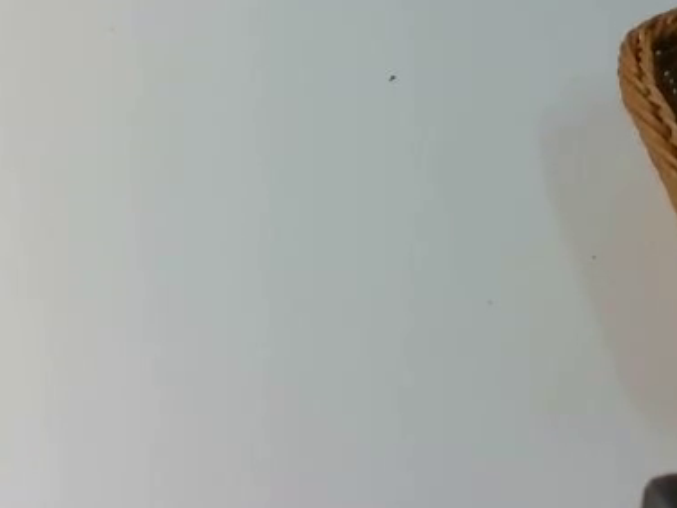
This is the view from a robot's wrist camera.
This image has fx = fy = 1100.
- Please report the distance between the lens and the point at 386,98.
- The depth is 0.580 metres.
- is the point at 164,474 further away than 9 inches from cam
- Yes
